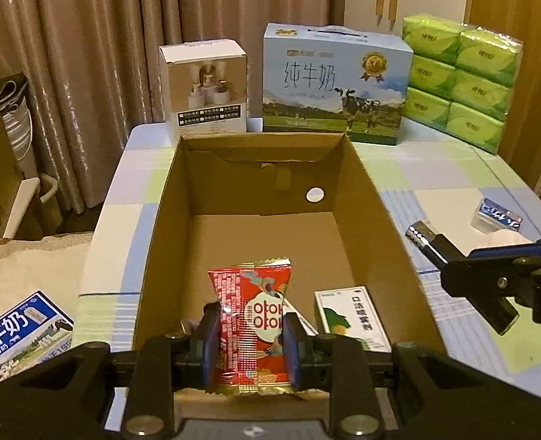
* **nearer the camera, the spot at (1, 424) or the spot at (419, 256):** the spot at (1, 424)
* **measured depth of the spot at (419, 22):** 66.1 centimetres
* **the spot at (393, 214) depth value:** 54.3 centimetres
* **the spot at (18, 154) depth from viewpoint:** 117.9 centimetres
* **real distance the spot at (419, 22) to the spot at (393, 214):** 45.1 centimetres
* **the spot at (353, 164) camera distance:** 42.8 centimetres
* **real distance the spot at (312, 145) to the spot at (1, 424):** 44.4 centimetres
